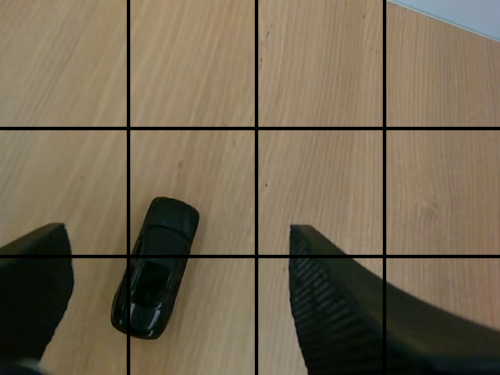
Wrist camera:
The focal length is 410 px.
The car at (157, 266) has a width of 2.6 cm.
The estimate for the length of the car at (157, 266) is 6.6 cm.
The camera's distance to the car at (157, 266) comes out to 19.3 cm.
